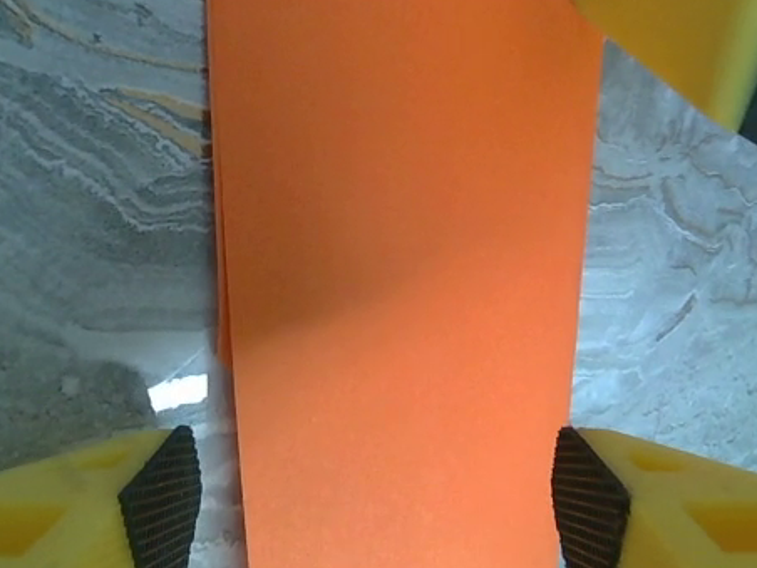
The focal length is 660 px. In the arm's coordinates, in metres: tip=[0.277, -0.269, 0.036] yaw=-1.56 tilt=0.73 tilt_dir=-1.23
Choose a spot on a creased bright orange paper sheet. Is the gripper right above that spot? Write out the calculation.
Creased bright orange paper sheet: at (404, 61)
Where the gripper would land: (283, 399)
Offset right in the picture ≈ 0.025 m
Offset up in the picture ≈ 0.055 m
Picture right, in the arm's axes = (cos(yaw), sin(yaw)) = (cos(-1.56), sin(-1.56)) = (0.011, -1.000)
Picture up, in the arm's axes = (-sin(yaw), cos(yaw)) = (1.000, 0.011)
Move = offset right × picture right + offset up × picture up = 0.025 × (0.011, -1.000) + 0.055 × (1.000, 0.011) = (0.055, -0.024) m
Goal = tip + move = (0.277, -0.269) + (0.055, -0.024) = (0.332, -0.293) m
Distance to move = √(0.055² + (-0.024)²) = 0.060 m
Lined up (within 0.02 m)? 0.060 ≥ 0.02, so no
